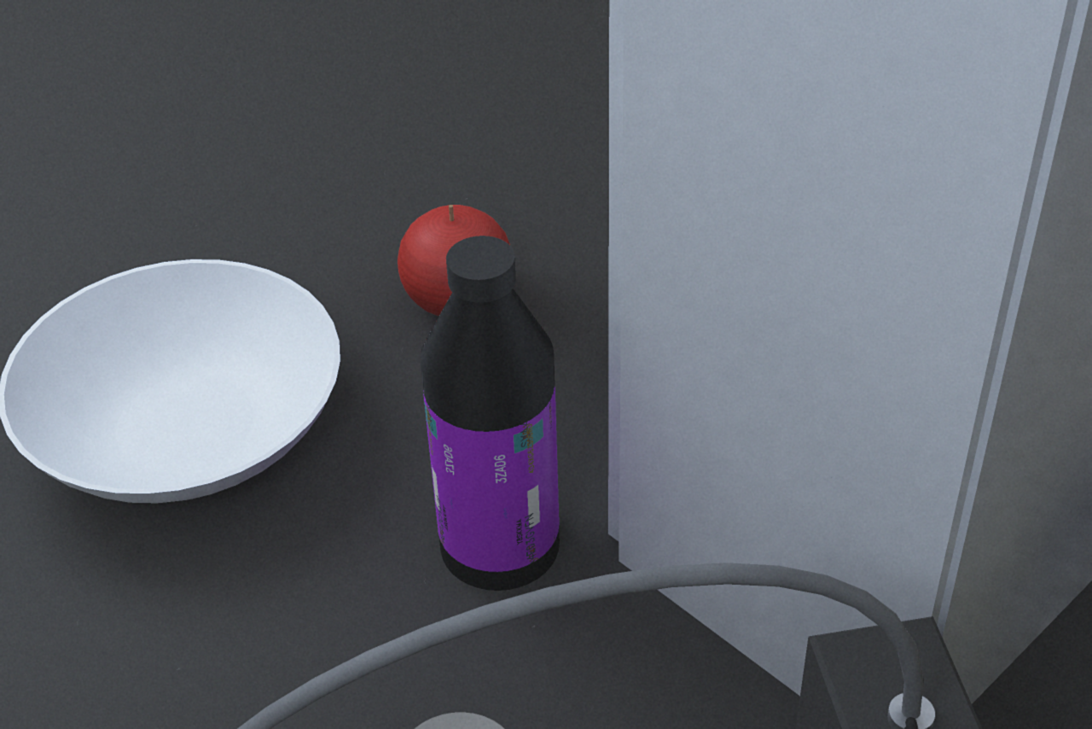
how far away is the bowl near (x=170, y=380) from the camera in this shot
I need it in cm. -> The bowl near (x=170, y=380) sits about 93.2 cm away.
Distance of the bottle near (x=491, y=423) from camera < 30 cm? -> no
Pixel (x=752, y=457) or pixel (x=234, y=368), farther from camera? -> It would be pixel (x=234, y=368).
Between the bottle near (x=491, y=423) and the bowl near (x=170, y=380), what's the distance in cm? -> 27.1 cm
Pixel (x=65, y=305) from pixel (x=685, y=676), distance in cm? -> About 40.7 cm apart.
